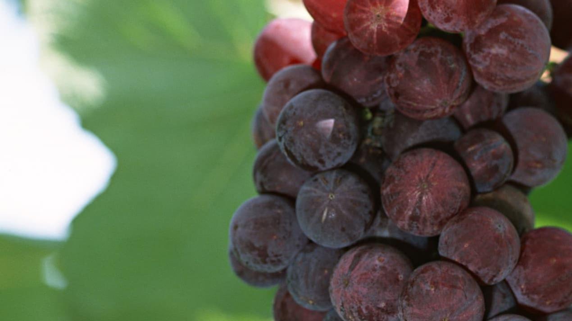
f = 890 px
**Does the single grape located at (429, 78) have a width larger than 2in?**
No

